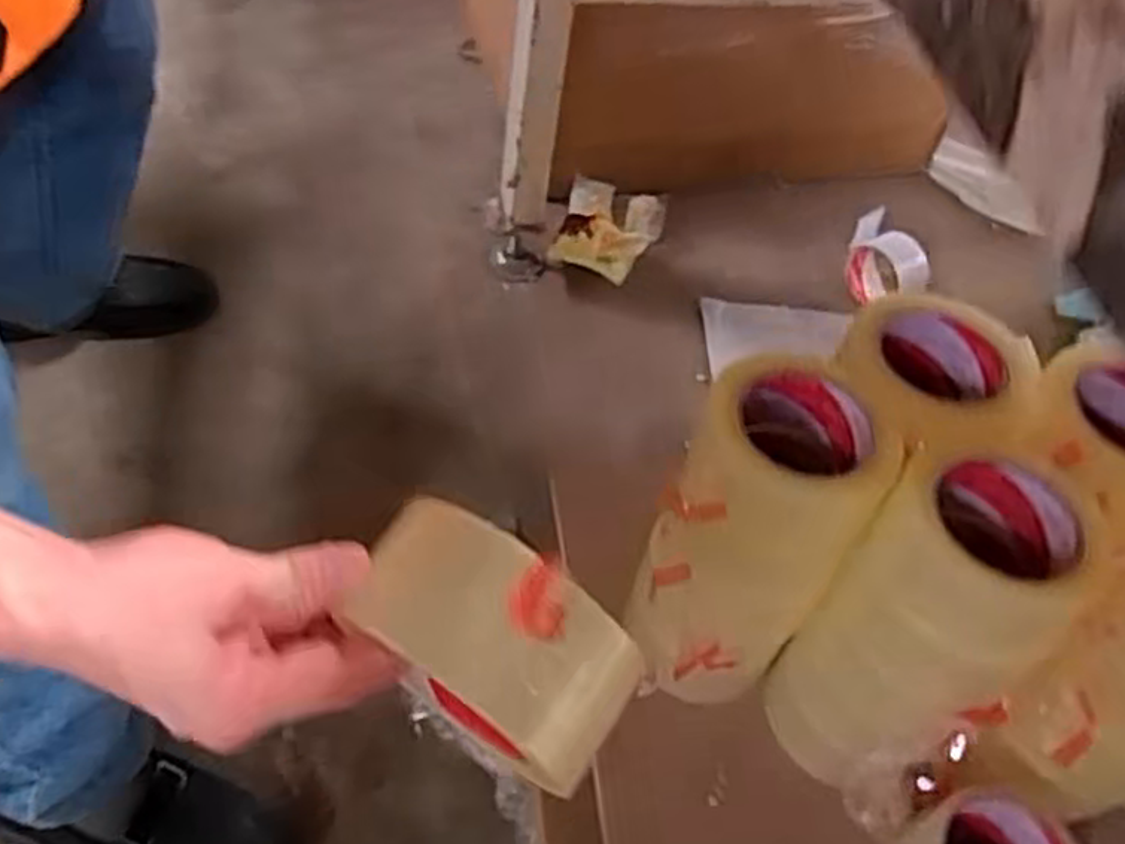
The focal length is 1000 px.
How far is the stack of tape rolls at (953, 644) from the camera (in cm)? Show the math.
Endpoints: (1043, 468), (824, 783)
Actual size ≈ 24.3 cm
Apparent size = √((1043 - 824)² + (783 - 468)²) = 384 px
Distance from the camera = focal length · actual size / apparent size = 1000 · 24.3 / 384 = 63.3 cm
